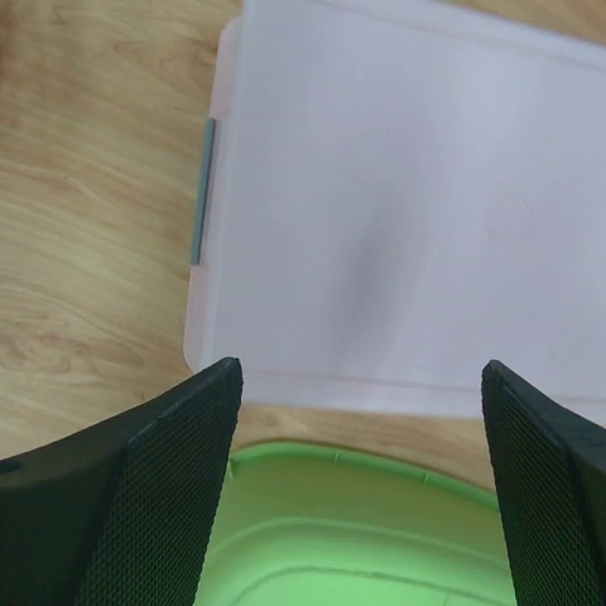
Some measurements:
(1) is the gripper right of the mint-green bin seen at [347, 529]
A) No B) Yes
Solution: B
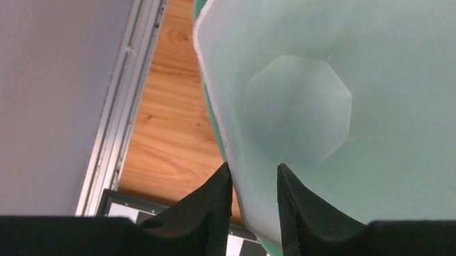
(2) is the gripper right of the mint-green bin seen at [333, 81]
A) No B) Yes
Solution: A
